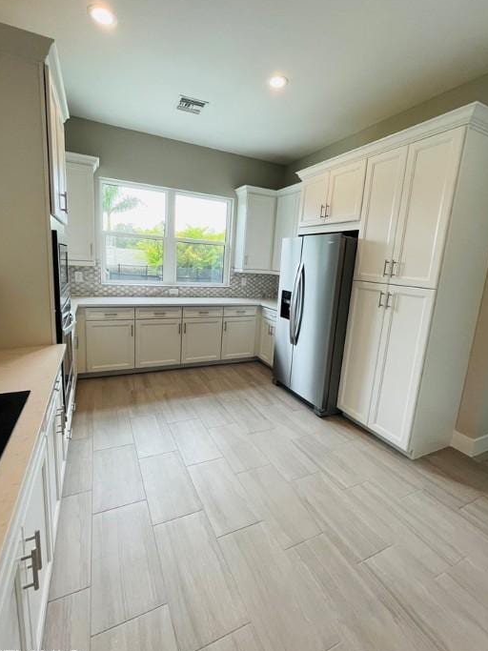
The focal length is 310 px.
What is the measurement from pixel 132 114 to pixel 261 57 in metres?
1.69

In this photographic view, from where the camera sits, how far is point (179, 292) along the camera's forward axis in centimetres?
421

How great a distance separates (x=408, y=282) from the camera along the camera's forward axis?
2262 millimetres

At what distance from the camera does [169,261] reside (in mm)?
4076

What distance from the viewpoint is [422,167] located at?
2.12 meters

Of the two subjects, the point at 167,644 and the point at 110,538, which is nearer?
the point at 167,644

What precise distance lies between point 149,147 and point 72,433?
3295 millimetres

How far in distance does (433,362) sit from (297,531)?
4.87 ft

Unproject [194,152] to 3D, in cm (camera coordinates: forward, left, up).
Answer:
(393, 65, 227)

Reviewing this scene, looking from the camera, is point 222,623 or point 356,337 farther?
point 356,337

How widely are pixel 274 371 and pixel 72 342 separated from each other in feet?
6.81

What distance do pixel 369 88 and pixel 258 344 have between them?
9.66 feet

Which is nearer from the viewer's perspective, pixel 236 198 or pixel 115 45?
pixel 115 45

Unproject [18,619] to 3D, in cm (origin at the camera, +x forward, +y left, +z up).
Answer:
(81, 58, -75)

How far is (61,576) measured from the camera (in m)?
1.40

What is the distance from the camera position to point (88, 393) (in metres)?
3.09

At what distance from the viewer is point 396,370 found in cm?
240

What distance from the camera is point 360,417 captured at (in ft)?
8.93

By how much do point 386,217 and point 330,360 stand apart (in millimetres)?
1290

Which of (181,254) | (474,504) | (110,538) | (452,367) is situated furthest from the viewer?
(181,254)

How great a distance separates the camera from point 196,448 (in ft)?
7.76

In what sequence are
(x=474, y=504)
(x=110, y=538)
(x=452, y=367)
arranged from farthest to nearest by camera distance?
(x=452, y=367)
(x=474, y=504)
(x=110, y=538)

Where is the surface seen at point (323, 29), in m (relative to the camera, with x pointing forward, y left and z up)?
(1.85, -0.50, 1.86)
